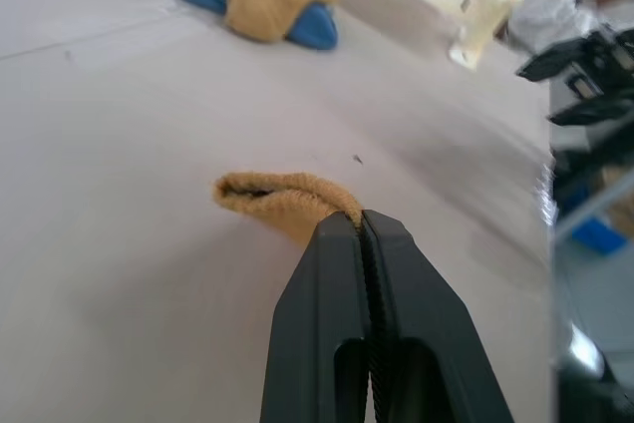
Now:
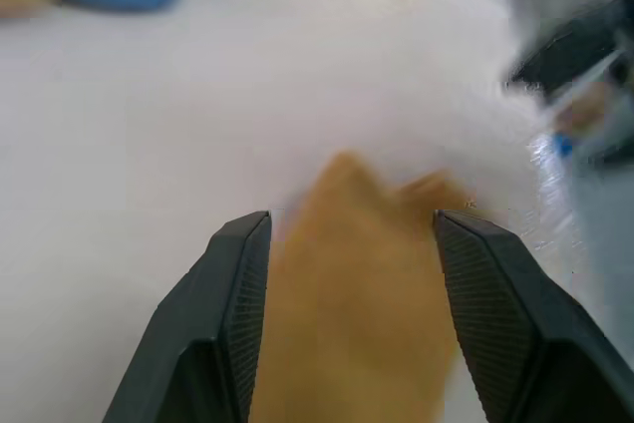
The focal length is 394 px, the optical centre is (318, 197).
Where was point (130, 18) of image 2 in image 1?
[314, 53]
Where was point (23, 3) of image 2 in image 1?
[272, 37]
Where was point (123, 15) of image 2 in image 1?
[311, 50]
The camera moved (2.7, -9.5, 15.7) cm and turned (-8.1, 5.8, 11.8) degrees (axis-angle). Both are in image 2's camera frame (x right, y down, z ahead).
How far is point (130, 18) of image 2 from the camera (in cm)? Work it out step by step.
In image 1: (314, 53)
Lens distortion: small
Corrected for the turn = (314, 53) rotated by (8.1, -5.8, -11.8) degrees = (235, -7)
Disparity in x = 235 - 130 = 105 px
Pixels from centre = 235 - 318 = -83 px
Depth = (focal length * move right - pixels from centre * move ahead) / disparity = (394 * 2.7 - (-83) * 15.7) / 105 = (1063.8 - (-1303.1)) / 105 = 2366.9 / 105 = 22.5 cm
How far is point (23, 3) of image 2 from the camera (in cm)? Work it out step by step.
In image 1: (272, 37)
Lens distortion: too large to triangulate
Depth ≈ 18.6 cm
